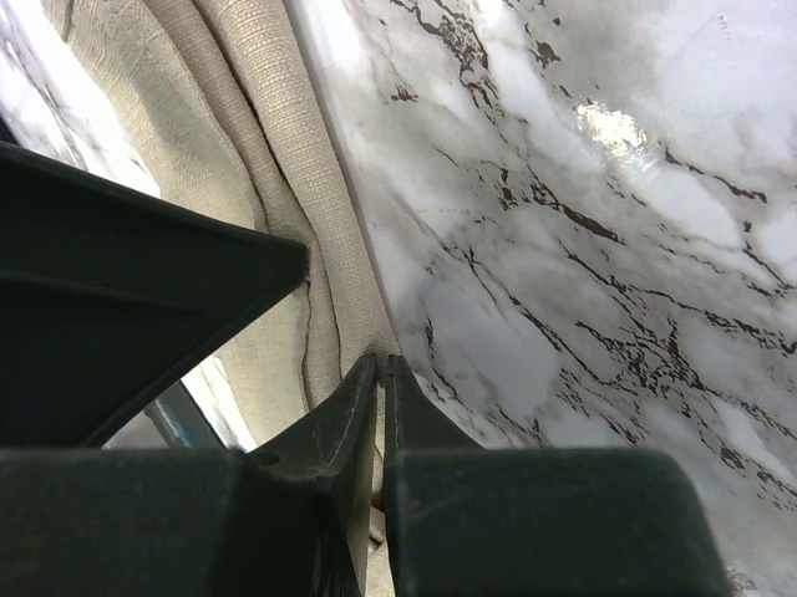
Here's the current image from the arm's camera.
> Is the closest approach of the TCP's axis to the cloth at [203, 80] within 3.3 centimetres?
No
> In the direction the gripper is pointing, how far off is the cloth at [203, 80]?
About 5.5 centimetres along the axis.
